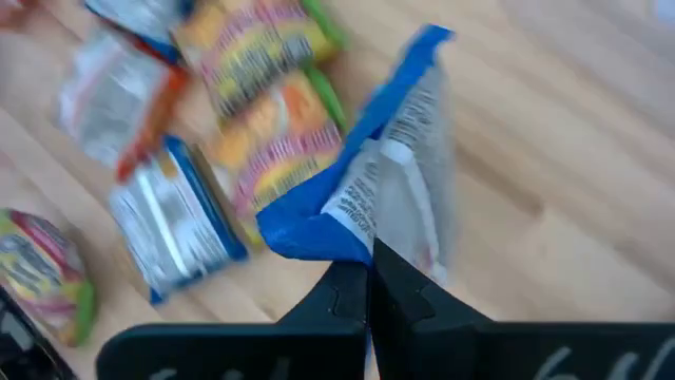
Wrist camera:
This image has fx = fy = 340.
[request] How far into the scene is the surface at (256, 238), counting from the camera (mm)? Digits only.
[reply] 332
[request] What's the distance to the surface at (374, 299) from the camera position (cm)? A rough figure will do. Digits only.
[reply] 8
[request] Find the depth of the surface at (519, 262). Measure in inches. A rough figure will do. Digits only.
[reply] 11
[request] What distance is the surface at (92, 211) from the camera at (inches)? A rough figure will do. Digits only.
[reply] 16
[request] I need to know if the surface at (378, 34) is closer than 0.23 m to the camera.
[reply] no
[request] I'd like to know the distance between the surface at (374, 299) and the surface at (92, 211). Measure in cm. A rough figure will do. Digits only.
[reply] 44
